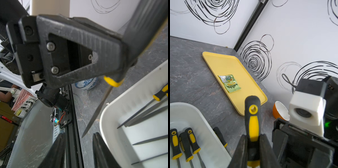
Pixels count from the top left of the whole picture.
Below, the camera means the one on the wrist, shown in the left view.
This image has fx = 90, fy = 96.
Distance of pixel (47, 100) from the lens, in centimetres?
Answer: 36.9 cm or so.
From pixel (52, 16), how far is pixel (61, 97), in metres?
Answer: About 0.371 m apart.
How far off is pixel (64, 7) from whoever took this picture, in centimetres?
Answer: Estimated at 11.6 cm.
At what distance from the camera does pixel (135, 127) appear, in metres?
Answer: 0.233 m, roughly.
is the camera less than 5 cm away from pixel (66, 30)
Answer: no
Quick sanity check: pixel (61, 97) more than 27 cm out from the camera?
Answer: yes
